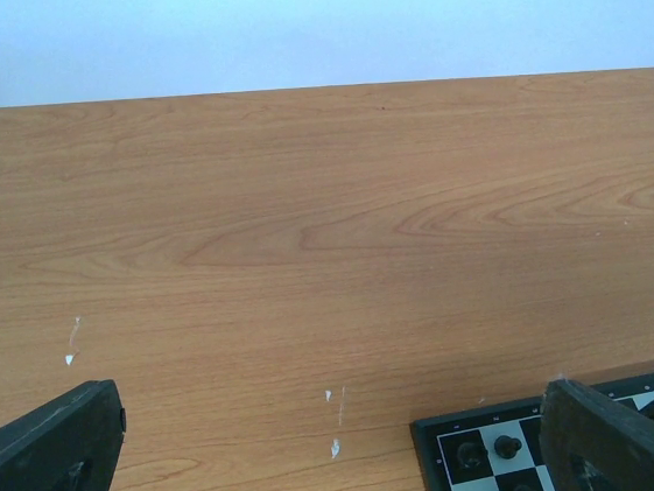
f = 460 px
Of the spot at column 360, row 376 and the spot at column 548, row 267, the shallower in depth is the spot at column 360, row 376.
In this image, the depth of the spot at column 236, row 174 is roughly 45.4 cm.
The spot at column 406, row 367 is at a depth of 36.8 cm.
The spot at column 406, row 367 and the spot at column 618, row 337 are 19.1 cm apart.
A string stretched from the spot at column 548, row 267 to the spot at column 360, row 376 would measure 20.6 cm.
